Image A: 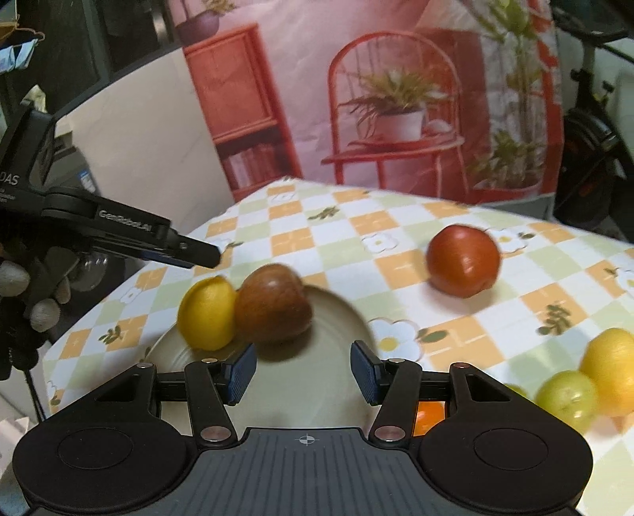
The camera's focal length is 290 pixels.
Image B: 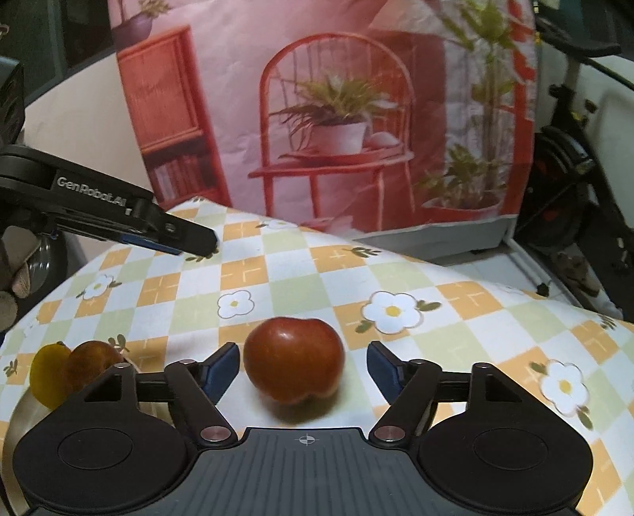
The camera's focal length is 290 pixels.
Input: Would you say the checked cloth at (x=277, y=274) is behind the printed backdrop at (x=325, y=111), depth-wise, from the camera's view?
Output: Nope
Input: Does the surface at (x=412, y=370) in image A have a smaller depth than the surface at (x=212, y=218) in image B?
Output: Yep
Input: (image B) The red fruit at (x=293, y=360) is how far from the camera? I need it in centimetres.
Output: 17.1 cm
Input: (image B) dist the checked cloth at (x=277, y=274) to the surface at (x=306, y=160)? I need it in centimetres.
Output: 51.0 cm
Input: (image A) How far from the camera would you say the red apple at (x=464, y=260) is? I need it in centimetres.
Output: 20.9 cm
